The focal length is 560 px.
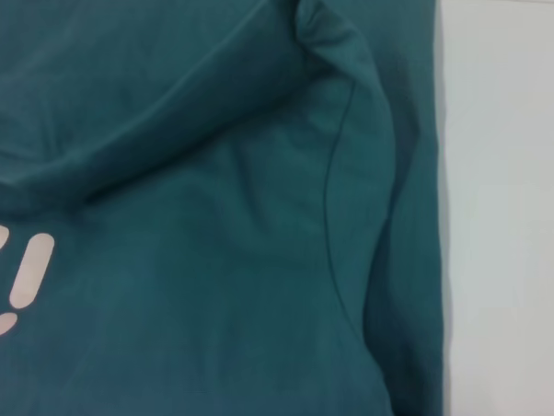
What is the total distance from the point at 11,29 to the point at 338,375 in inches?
11.97

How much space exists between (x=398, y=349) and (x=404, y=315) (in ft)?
0.048

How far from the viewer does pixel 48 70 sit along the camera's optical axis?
1.115 ft

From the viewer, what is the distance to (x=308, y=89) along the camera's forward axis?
11.66 inches

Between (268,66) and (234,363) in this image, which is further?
(268,66)

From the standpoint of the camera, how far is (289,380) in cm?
22.4

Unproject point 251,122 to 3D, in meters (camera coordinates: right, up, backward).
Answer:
(-0.013, 0.045, -0.293)

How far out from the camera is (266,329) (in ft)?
0.779

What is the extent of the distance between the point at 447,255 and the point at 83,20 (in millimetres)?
269

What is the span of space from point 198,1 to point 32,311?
0.213 meters

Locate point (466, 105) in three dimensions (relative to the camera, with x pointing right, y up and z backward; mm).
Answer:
(98, 53, -291)

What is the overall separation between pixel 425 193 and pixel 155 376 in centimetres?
14.7

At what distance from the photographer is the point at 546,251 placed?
0.809 feet

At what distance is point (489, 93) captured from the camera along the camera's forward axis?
29.3 cm

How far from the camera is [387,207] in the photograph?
0.263m

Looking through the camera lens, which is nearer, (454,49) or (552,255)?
(552,255)

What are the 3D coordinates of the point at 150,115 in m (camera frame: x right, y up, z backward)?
(-0.058, 0.043, -0.259)

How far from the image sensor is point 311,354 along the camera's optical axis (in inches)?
8.99

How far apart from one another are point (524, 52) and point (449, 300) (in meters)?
0.151

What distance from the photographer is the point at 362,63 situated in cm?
28.7
